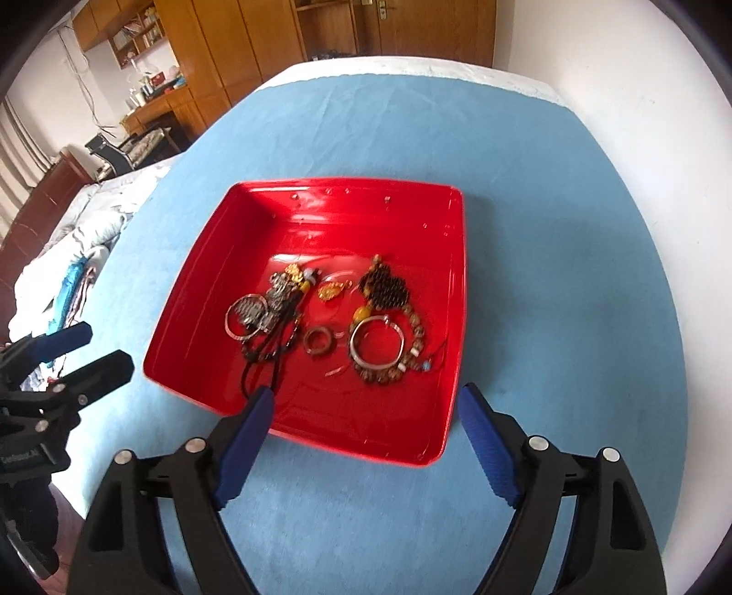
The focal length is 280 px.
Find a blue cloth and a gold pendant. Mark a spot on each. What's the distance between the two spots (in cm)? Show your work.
Blue cloth: pixel (573, 339), depth: about 22.2 cm
Gold pendant: pixel (329, 290), depth: about 26.5 cm
Offset across the image: about 24.4 cm
Depth offset = 26.5 - 22.2 = 4.3 cm
Total distance = sqrt(offset across the image^2 + depth offset^2) = sqrt(24.4^2 + 4.3^2) = 24.8 cm
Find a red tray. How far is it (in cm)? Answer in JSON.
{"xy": [331, 224], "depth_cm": 30.7}
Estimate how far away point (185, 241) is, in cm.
33.4
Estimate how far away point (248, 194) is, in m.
0.281
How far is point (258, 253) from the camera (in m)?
0.302
